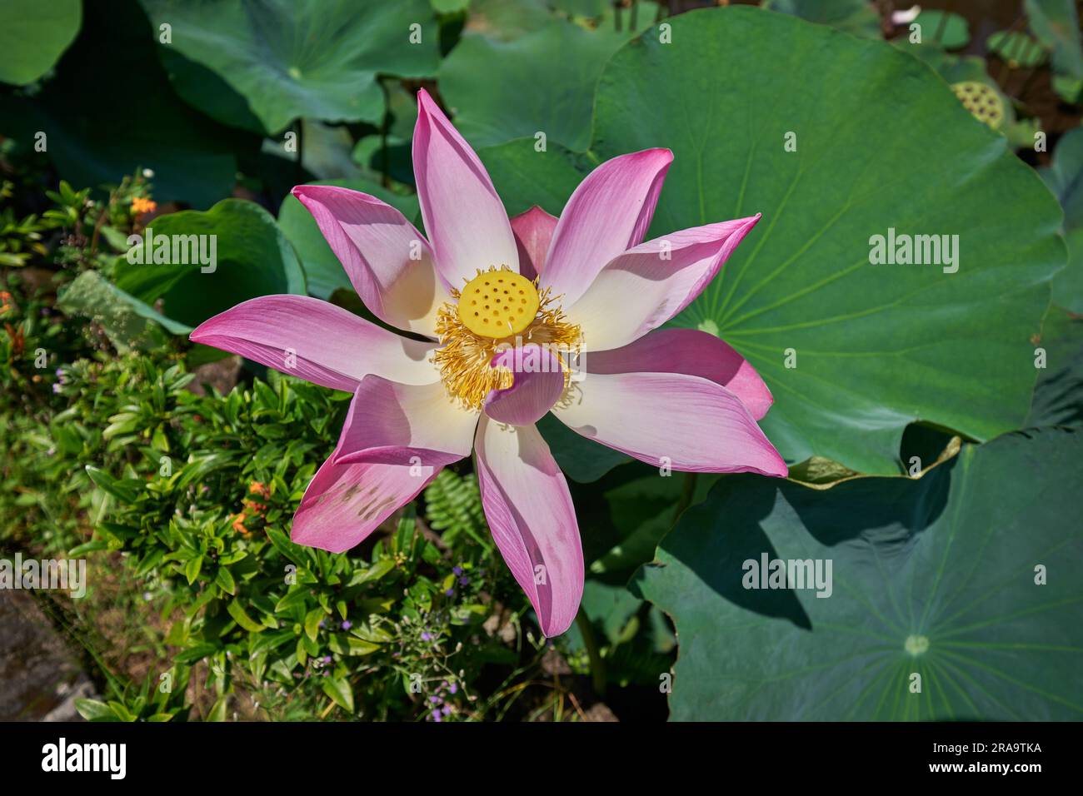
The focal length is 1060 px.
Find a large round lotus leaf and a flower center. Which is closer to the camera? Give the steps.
Large round lotus leaf: at (833, 226), depth ≈ 48.1 cm
Flower center: at (496, 331), depth ≈ 38.5 cm
Compare the depths: 38.5 < 48.1
Answer: flower center
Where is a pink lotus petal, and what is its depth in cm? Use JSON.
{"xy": [315, 342], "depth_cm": 37.7}
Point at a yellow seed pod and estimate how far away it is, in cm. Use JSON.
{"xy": [498, 305], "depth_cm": 38.7}
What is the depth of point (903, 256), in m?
0.47
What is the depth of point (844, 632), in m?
0.44
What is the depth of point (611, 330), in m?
0.40
